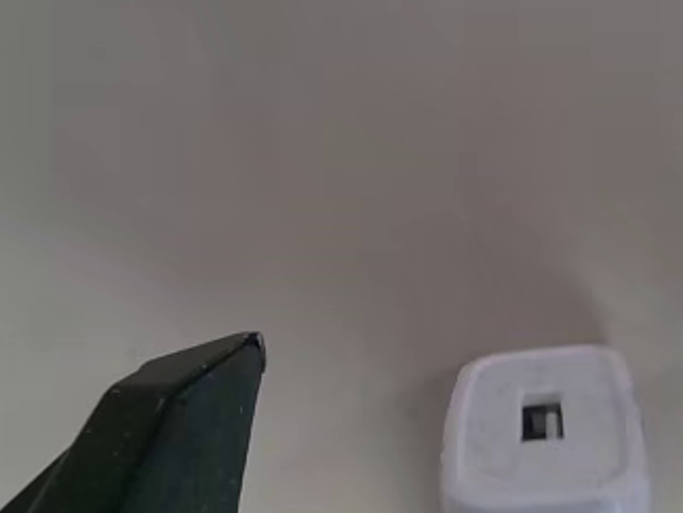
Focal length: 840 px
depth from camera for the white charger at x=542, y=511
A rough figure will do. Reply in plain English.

The camera sees the white charger at x=542, y=511 at a depth of 82 mm.

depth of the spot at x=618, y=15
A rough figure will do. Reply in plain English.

In this image, the depth of the spot at x=618, y=15 is roughly 89 mm.

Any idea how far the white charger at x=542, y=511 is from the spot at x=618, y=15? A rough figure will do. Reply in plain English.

The segment joining the white charger at x=542, y=511 and the spot at x=618, y=15 has a length of 54 mm.

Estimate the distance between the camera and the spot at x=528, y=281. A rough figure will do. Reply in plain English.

The estimated depth of the spot at x=528, y=281 from the camera is 102 mm.

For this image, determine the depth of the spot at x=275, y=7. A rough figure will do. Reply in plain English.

The camera is separated from the spot at x=275, y=7 by 96 mm.

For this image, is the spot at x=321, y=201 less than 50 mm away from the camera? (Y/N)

N

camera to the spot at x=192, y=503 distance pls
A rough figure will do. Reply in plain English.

The depth of the spot at x=192, y=503 is 80 mm.

